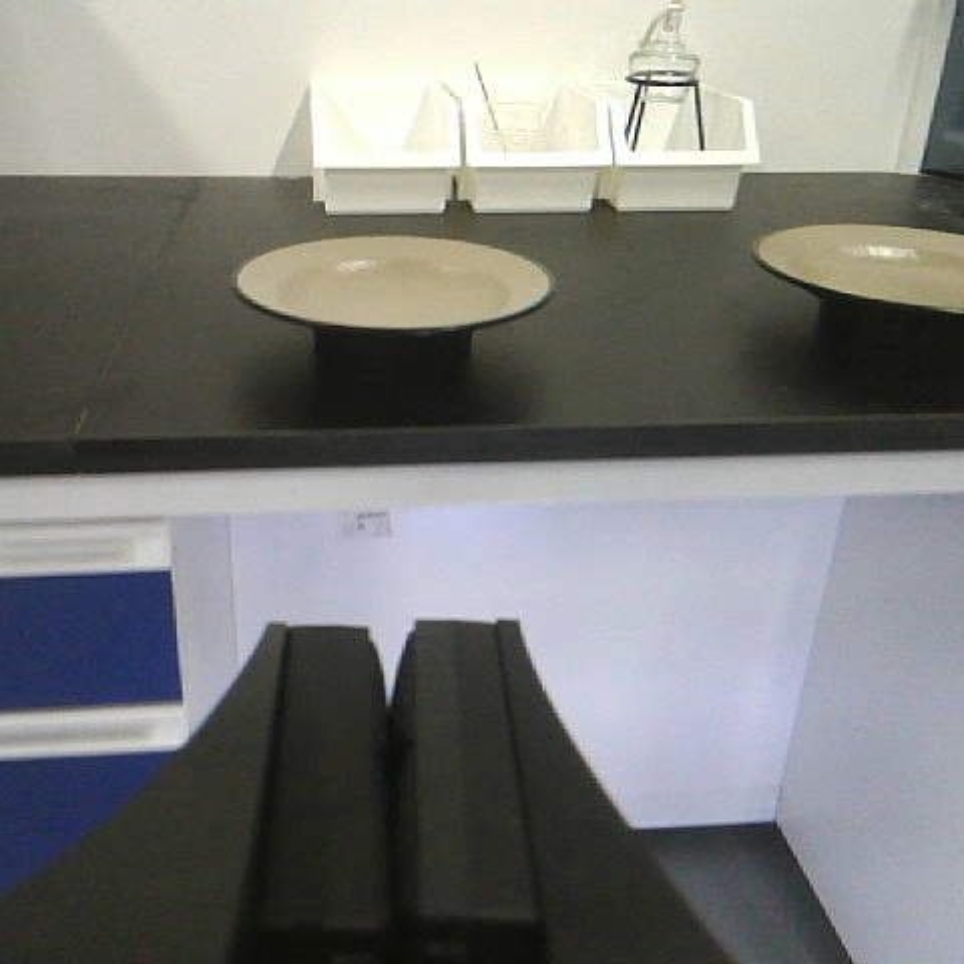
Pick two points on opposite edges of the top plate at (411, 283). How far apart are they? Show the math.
Physical size ~ 21.9 cm
Edges: (238, 276), (549, 290)
Size in the image = sqrt((549 - 238)**2 + (290 - 276)**2) = 311 px
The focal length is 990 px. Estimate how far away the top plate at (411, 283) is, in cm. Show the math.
Distance from the camera = focal length * physical size / size in the image = 990 * 21.9 / 311 = 69.7 cm
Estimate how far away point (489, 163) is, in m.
1.047
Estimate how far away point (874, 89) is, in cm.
126.9
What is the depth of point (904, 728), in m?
0.988
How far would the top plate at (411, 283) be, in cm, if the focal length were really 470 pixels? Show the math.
Distance from the camera = focal length * physical size / size in the image = 470 * 21.9 / 311 = 33.1 cm
